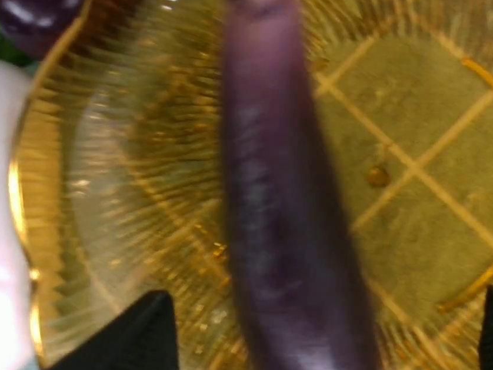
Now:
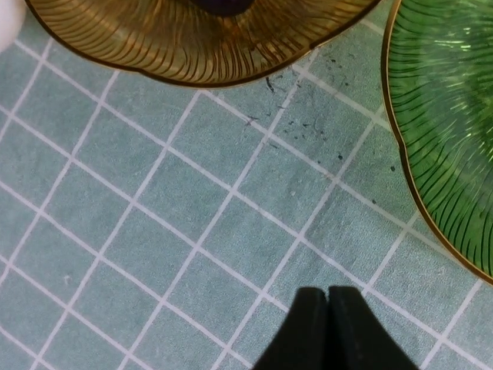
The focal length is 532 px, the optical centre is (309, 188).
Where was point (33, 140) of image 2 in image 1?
out of view
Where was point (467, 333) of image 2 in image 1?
out of view
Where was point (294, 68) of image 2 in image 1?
out of view
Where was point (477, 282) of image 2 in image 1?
out of view
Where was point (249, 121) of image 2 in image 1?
out of view
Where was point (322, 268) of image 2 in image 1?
out of view
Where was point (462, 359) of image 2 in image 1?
out of view
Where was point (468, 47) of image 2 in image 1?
out of view
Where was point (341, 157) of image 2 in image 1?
out of view
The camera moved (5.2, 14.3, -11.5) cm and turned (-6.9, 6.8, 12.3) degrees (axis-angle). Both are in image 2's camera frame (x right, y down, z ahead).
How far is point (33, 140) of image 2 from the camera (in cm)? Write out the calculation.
Match in image 1: out of view, so can't triangulate
Depth ≈ 33.0 cm
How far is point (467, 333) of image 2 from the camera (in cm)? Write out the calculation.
Match in image 1: out of view, so can't triangulate
Depth ≈ 29.0 cm
